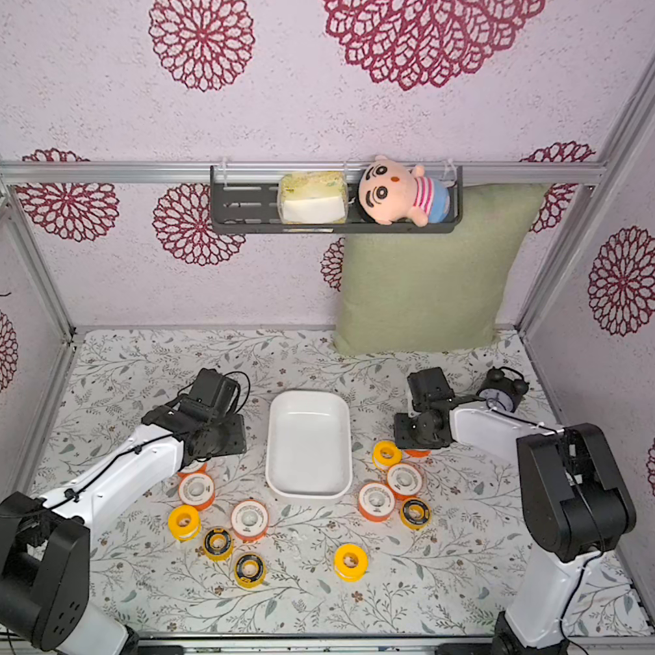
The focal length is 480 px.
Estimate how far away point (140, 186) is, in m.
1.00
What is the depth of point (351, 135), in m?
0.92
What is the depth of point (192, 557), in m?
0.88
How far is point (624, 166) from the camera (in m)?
0.92
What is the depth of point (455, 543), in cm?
89.2
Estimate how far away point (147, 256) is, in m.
1.12
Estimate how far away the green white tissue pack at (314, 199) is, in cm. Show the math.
Real span ≈ 13.5 cm
Edge pixels: (278, 199), (349, 199)
Span in the image = 349 − 278 = 71 px
Distance from the camera = focal length × real span / span in the image = 480 × 13.5 / 71 = 91.3 cm
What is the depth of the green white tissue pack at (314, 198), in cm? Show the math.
Real span ≈ 10.2 cm
Edge pixels: (314, 172), (314, 225)
Span in the image = 225 − 172 = 53 px
Distance from the camera = focal length × real span / span in the image = 480 × 10.2 / 53 = 92.4 cm
